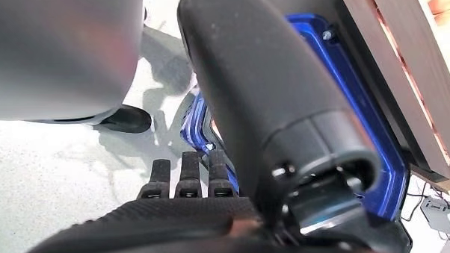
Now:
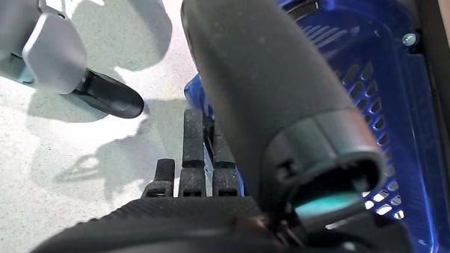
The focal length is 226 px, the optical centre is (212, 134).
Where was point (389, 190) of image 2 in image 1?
hidden
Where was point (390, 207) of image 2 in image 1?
hidden
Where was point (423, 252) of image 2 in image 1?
[382, 186]
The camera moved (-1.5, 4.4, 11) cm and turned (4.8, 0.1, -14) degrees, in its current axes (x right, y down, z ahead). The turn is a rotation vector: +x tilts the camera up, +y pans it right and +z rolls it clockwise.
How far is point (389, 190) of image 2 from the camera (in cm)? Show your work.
Same point in image 1: hidden, so can't triangulate
Depth by eye ≈ 36.3 cm
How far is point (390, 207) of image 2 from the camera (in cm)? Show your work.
Same point in image 1: hidden, so can't triangulate
Depth by eye ≈ 37.2 cm
